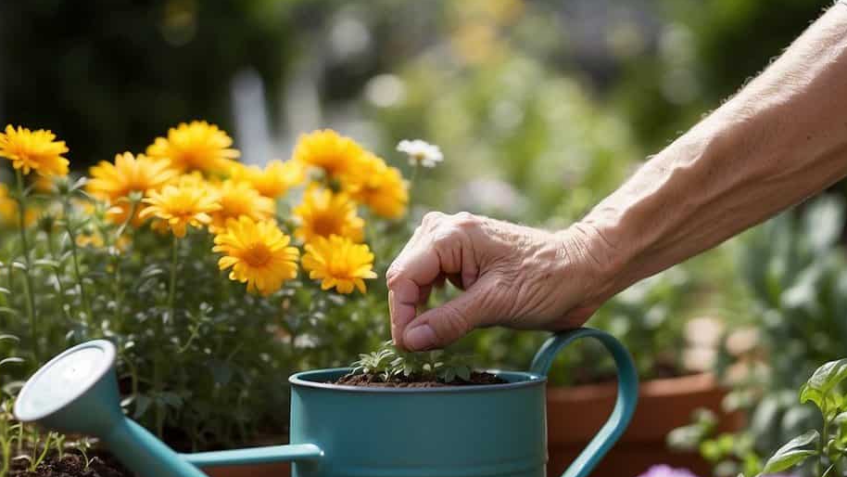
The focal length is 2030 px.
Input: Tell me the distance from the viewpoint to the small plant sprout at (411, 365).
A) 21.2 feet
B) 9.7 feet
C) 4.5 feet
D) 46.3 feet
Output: C
